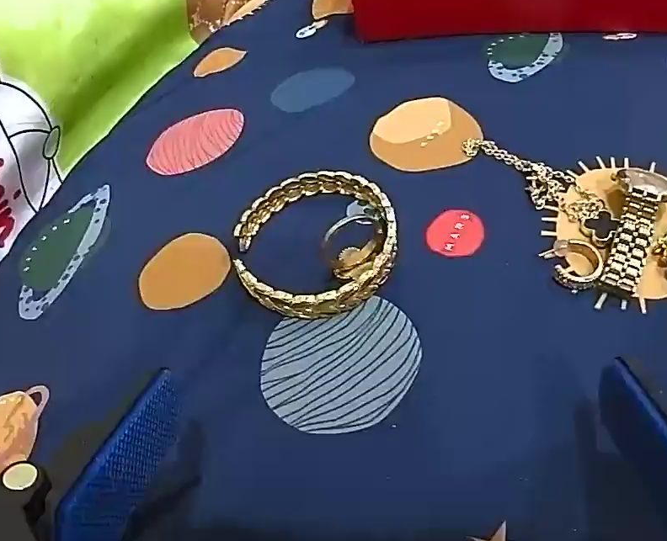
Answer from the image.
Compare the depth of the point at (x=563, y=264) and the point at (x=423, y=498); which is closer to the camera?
The point at (x=423, y=498)
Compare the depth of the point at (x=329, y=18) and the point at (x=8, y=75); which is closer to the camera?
The point at (x=8, y=75)
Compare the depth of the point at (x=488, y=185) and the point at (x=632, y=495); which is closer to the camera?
The point at (x=632, y=495)
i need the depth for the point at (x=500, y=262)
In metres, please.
Approx. 0.158 meters
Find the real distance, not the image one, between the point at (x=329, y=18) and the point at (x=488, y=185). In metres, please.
Approx. 0.177 meters
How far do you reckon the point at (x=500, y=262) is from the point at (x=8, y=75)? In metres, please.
Approx. 0.237 meters
